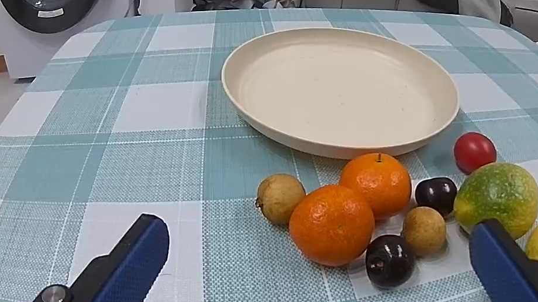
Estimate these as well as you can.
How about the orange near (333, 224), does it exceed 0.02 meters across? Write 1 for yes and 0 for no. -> 1
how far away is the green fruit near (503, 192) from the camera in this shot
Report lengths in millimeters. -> 174 millimeters
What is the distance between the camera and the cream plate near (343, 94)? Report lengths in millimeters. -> 327 millimeters
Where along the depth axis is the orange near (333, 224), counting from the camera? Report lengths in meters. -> 0.164 meters
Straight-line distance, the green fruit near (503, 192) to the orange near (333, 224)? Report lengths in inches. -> 3.7 inches
